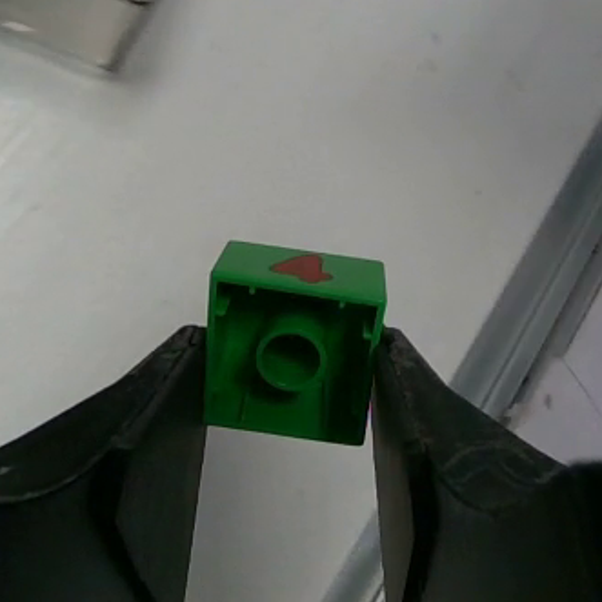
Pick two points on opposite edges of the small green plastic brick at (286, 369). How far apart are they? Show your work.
Physical size ≈ 3.7 cm
Opposite edges: (277, 435), (303, 251)
Size in the image = √((303 − 277)² + (435 − 251)²) = 186 px
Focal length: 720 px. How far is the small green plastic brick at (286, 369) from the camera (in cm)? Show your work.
Depth = focal length × physical size ÷ size in the image = 720 × 3.7 ÷ 186 = 14.3 cm
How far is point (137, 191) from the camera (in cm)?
29.3
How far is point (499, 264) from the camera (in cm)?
36.9
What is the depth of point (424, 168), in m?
0.355
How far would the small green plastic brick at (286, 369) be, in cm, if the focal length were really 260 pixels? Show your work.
Depth = focal length × physical size ÷ size in the image = 260 × 3.7 ÷ 186 = 5.2 cm
